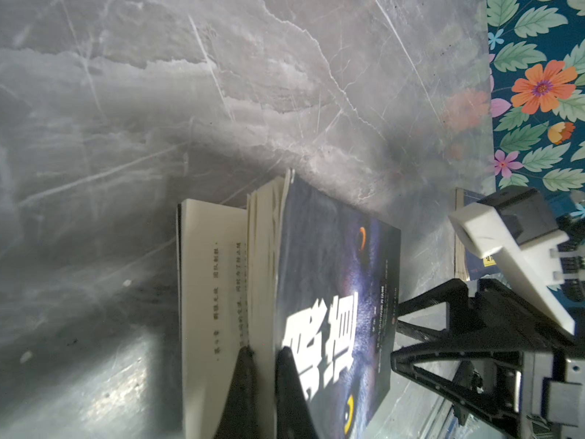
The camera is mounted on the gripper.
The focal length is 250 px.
Input: Compute the depth of the spot at pixel (x=407, y=209) in camera coordinates. Give it in meters. No need to be exact.
Output: 0.29
Input: Work out whether the spot at pixel (x=55, y=15) or the spot at pixel (x=243, y=159) is the more distant one.
Output: spot at pixel (x=243, y=159)
Input: Need the closer of the spot at pixel (x=60, y=383) and the spot at pixel (x=530, y=325) to the camera.
Output: spot at pixel (x=60, y=383)
Input: So how far away from us is the spot at pixel (x=71, y=197) in this picture? Give it in meters. No need to be exact.
Output: 0.09
Input: Depth of the spot at pixel (x=309, y=271) from the viewer? Give it in meters. No need to be exact.
Output: 0.12
Input: Can you measure the spot at pixel (x=309, y=271) to the spot at pixel (x=71, y=197)? Give it in meters. No need to be exact.
Output: 0.10
